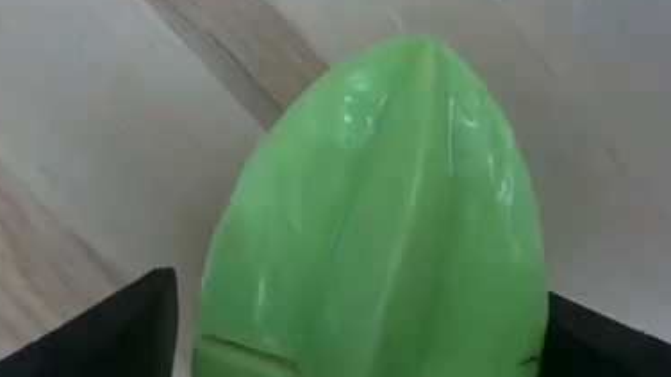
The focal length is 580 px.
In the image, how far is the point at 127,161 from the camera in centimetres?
10.3

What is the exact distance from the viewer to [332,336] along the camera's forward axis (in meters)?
0.080

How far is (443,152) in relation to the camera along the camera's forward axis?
79mm

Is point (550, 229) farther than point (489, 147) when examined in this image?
Yes

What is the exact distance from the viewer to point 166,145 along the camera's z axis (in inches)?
4.04

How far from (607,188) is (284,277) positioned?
0.058 metres

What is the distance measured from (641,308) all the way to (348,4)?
74 mm

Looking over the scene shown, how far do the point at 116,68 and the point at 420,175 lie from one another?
0.057 m

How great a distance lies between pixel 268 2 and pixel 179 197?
3.8 centimetres

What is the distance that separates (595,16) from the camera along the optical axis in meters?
0.096

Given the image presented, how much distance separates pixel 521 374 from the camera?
8.2cm

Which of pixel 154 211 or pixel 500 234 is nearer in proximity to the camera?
pixel 500 234

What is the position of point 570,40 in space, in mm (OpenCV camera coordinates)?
(37, -24, 97)

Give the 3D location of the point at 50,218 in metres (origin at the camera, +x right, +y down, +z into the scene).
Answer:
(-0.056, 0.006, 0.107)

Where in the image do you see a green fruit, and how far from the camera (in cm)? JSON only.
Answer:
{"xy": [375, 259], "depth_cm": 7.8}

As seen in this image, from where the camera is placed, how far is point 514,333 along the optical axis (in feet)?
0.267

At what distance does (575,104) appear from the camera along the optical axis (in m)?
0.100
